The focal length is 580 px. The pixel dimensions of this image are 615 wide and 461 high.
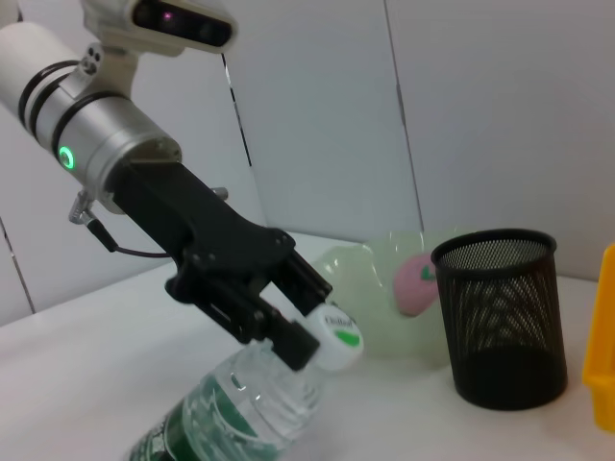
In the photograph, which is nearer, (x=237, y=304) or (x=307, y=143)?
(x=237, y=304)

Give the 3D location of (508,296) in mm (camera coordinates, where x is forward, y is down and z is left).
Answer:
(378, 42, -126)

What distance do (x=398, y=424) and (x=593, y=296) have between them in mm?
251

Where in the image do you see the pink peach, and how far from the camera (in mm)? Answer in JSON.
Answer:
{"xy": [415, 284], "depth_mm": 558}

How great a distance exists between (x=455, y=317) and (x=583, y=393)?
10.1cm

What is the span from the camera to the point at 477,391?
41.2 centimetres

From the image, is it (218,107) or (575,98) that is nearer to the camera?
(575,98)

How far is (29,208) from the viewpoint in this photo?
87.1cm

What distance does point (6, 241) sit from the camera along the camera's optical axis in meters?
0.860

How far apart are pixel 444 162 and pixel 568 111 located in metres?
0.166

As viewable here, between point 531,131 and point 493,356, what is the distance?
271mm

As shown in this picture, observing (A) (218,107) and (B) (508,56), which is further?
(A) (218,107)

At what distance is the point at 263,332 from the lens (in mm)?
311

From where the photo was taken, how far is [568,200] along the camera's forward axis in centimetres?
56.8

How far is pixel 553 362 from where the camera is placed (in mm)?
398

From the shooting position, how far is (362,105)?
75.8 cm

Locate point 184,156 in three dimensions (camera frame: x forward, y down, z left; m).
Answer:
(0.987, -0.128, 0.219)

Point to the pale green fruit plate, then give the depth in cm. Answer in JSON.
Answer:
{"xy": [370, 289], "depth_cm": 62.6}

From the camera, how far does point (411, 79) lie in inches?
26.58
